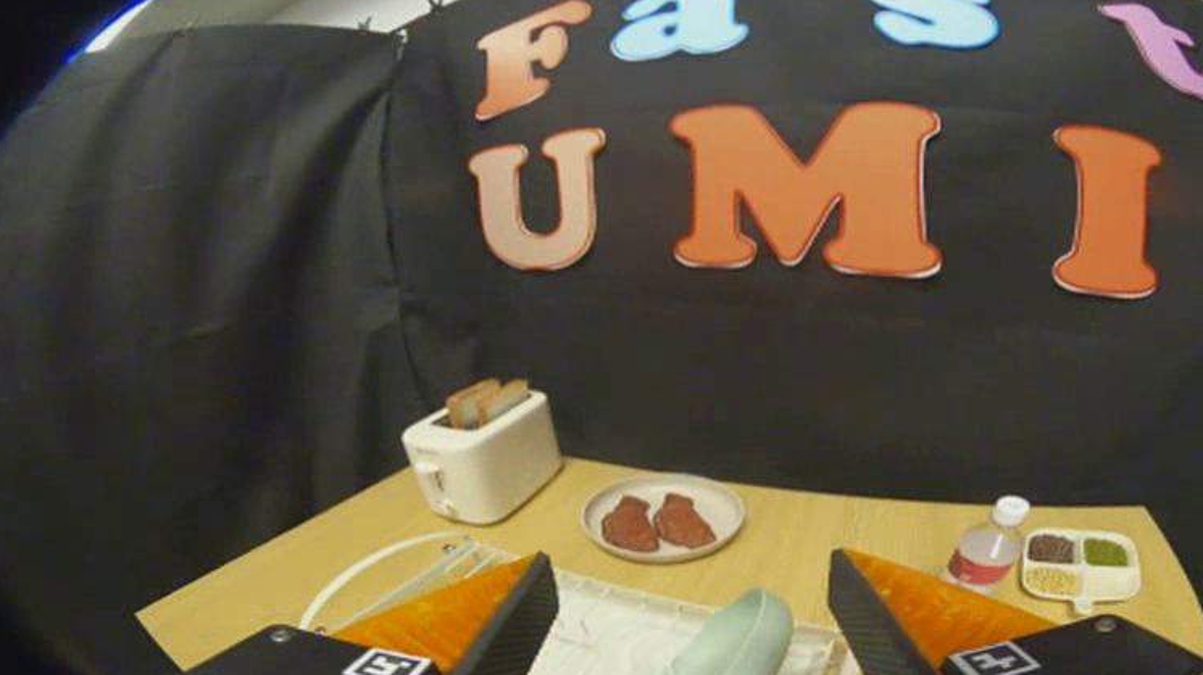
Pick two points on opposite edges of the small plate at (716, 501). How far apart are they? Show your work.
Physical size ≈ 19.9 cm
Edge pixels: (581, 518), (744, 518)
Apparent size = 744 − 581 = 163 px
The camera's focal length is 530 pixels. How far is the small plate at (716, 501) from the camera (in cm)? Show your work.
Distance = focal length × physical size ÷ apparent size = 530 × 19.9 ÷ 163 = 64.7 cm
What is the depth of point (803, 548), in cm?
56.5
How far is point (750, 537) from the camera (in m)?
0.595
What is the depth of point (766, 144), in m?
0.567
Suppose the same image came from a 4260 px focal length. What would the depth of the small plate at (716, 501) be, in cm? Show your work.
Distance = focal length × physical size ÷ apparent size = 4260 × 19.9 ÷ 163 = 520.1 cm
